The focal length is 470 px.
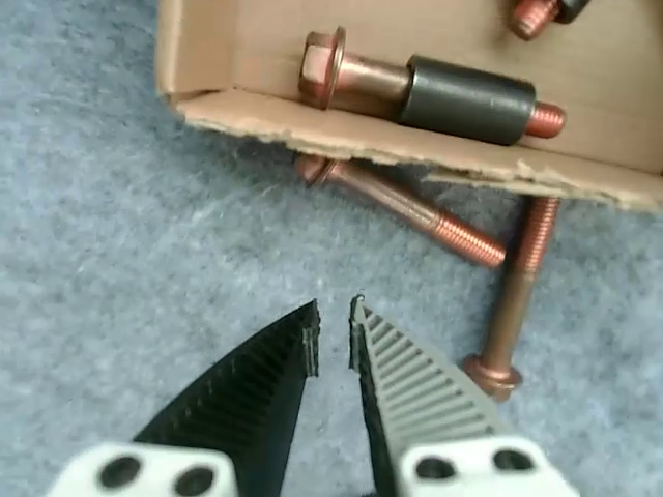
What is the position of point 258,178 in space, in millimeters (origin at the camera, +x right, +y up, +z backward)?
(-23, 22, -146)

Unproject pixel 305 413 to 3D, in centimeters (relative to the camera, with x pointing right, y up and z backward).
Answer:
(-1.0, -6.2, -17.6)

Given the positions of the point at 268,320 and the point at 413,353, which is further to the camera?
the point at 268,320

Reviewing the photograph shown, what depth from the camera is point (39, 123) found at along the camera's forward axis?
137 millimetres

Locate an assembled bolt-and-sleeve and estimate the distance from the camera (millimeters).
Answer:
(456, 97), 121 millimeters

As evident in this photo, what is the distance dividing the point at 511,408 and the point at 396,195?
0.330 feet

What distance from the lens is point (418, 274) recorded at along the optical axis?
161 mm

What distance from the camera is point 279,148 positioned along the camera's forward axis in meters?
0.144

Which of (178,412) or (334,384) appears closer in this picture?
(178,412)

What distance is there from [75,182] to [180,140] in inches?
1.38

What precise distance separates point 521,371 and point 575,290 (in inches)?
1.41

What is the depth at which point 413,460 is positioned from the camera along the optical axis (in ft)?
0.249

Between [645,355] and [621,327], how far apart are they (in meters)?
0.018

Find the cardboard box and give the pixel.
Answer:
(260, 109)

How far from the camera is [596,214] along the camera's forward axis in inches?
6.23

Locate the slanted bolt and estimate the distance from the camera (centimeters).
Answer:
(404, 208), 14.4 centimeters

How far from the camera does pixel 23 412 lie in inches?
6.60

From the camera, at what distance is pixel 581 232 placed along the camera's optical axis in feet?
0.524

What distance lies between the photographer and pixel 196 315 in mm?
160

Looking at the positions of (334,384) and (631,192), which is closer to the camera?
(631,192)
